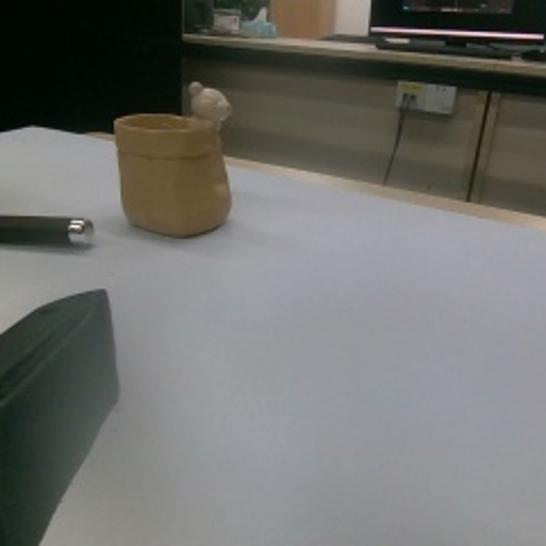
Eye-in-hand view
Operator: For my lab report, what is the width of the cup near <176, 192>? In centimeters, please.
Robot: Roughly 7.5cm.
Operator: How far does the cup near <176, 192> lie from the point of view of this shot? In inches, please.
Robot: Roughly 13.8in.
